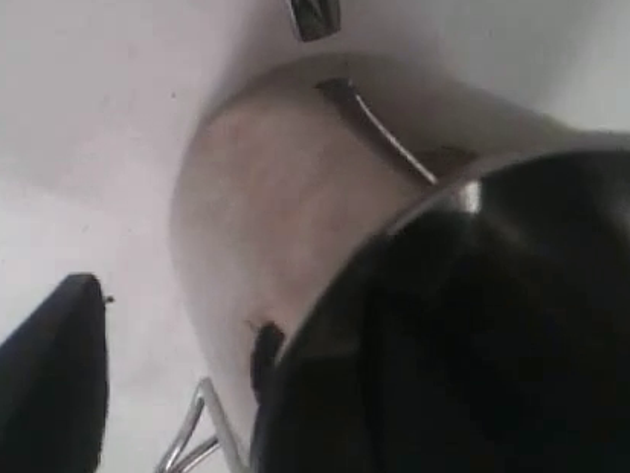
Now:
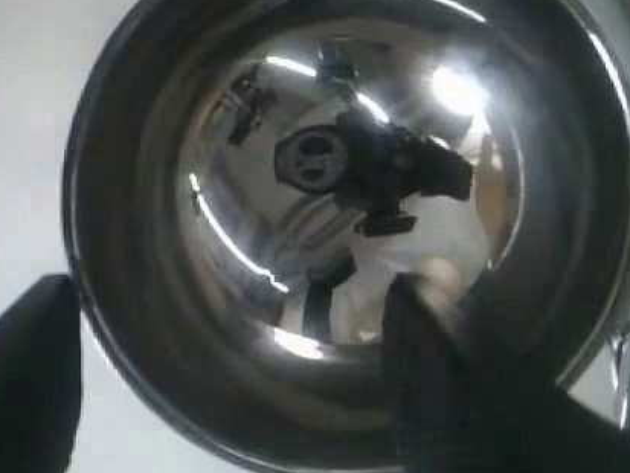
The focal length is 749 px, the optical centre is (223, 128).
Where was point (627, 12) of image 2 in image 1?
out of view
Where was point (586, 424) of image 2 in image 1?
on the gripper
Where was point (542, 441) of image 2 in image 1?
on the gripper
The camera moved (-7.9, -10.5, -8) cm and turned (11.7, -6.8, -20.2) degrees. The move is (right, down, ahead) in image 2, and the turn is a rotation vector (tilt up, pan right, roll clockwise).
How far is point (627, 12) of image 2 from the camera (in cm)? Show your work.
Same point in image 1: out of view, so can't triangulate
Depth ≈ 21.4 cm
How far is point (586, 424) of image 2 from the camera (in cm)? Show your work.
Same point in image 1: it moves with the camera, so can't triangulate
Depth ≈ 7.7 cm
